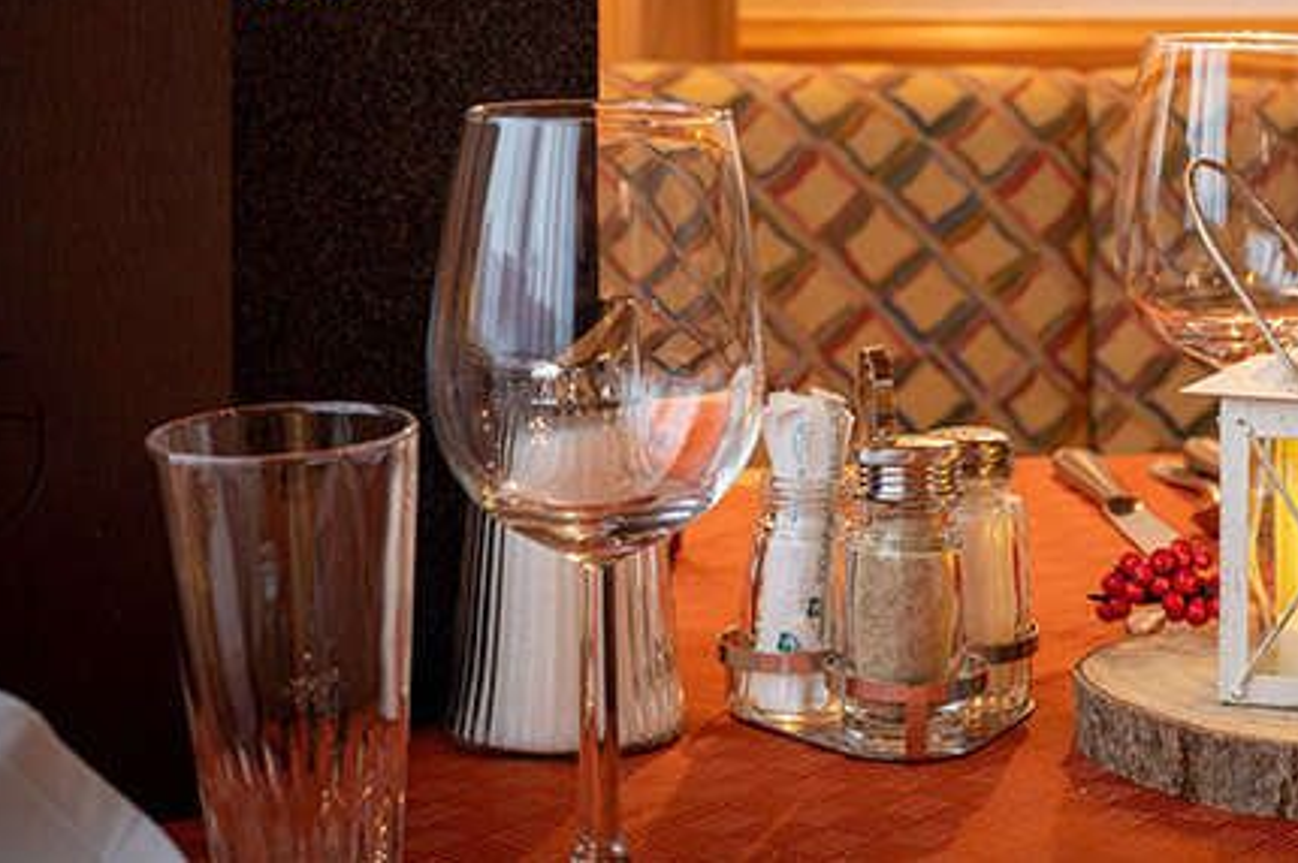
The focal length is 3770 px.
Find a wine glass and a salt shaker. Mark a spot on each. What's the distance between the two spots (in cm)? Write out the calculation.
Wine glass: pixel (1233, 182), depth ≈ 119.8 cm
Salt shaker: pixel (792, 568), depth ≈ 113.2 cm
Offset across the image ≈ 17.8 cm
Depth offset = 119.8 - 113.2 = 6.6 cm
Total distance = √(offset across the image² + depth offset²) = √(17.8² + 6.6²) = 19.0 cm
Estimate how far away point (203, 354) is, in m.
1.028
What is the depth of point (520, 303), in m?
0.976
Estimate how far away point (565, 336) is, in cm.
97.7
